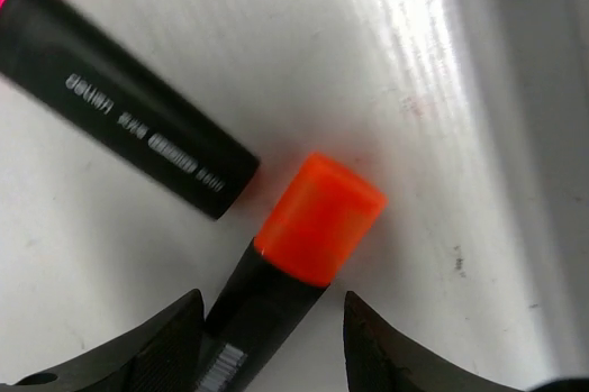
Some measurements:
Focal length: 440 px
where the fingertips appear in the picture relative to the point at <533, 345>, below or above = Above.
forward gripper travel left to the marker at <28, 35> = 2.8 cm.
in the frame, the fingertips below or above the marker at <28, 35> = Below.
